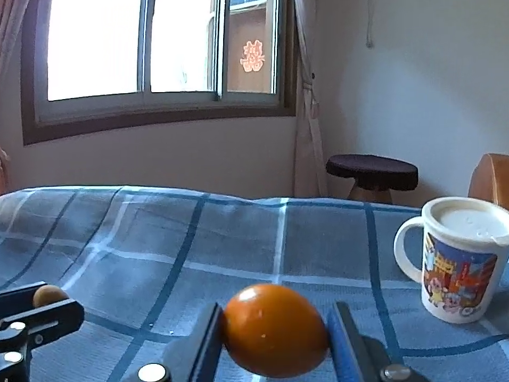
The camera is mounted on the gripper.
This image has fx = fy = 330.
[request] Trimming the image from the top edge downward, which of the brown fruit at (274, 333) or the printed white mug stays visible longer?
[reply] The brown fruit
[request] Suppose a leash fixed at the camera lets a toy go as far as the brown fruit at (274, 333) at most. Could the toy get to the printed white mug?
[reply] No
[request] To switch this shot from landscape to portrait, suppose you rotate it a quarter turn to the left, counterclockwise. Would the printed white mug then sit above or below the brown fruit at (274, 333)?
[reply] Above
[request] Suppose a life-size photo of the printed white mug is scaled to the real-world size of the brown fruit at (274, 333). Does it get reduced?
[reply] Yes
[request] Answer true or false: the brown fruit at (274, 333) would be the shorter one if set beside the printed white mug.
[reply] True
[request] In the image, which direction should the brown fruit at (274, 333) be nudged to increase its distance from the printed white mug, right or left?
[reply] Left
